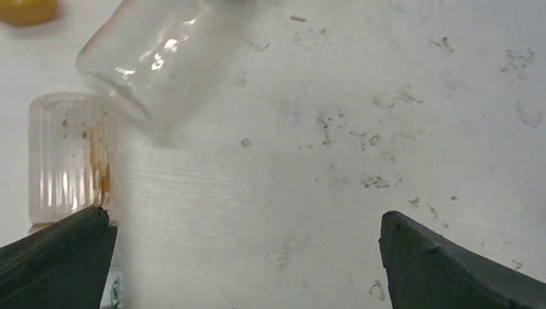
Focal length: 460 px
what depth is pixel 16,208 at It's roughly 295 millimeters from the lens.
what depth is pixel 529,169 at It's roughly 374 millimeters from the lens.
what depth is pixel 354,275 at It's roughly 328 millimeters from the lens.
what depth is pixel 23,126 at It's roughly 307 millimeters from the lens.
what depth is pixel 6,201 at It's roughly 294 millimeters from the lens.
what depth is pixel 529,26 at It's roughly 405 millimeters from the lens.
